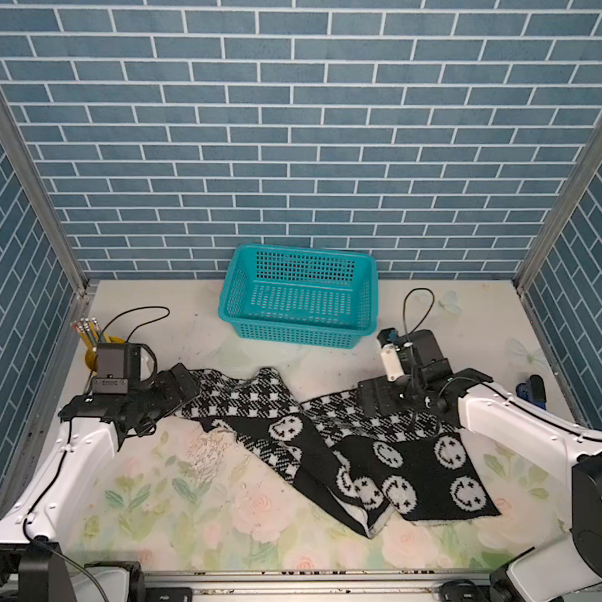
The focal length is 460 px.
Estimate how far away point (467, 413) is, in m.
0.61
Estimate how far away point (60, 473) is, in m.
0.49
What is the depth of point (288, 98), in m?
0.90
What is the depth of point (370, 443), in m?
0.90
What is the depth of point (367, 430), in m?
0.94
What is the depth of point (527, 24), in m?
0.81
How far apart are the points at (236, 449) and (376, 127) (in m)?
0.71
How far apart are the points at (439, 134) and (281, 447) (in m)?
0.71
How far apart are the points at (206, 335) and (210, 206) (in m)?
0.30
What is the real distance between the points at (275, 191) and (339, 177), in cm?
14.8
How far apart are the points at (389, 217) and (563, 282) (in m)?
0.44
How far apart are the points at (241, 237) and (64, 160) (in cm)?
42.2
